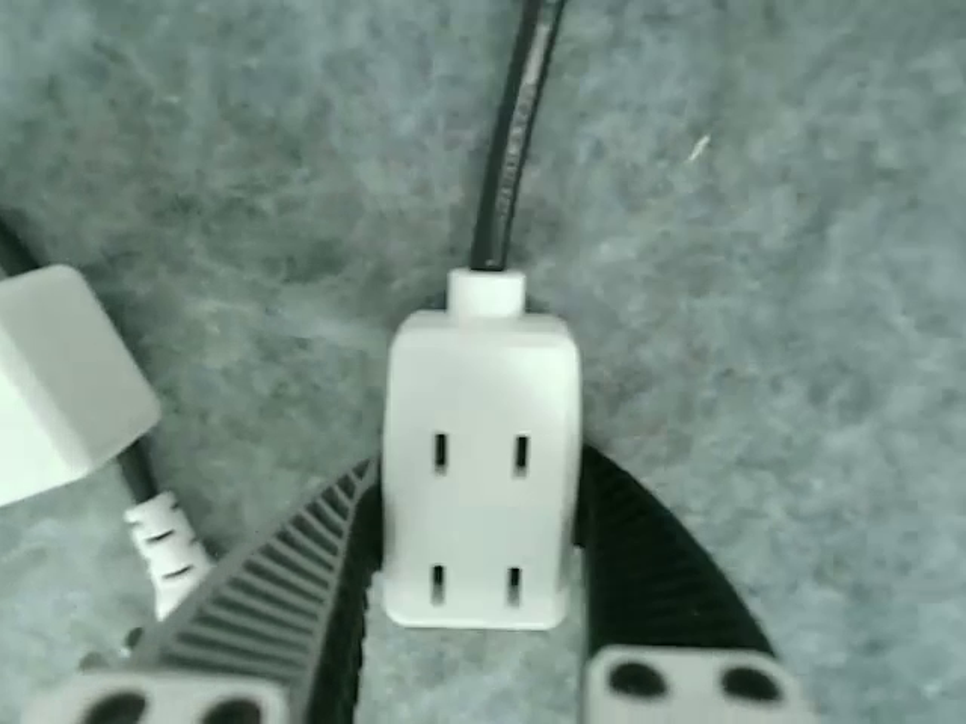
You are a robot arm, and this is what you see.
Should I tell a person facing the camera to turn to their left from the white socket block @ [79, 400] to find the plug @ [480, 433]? yes
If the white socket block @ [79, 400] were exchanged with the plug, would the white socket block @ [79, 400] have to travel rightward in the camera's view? yes
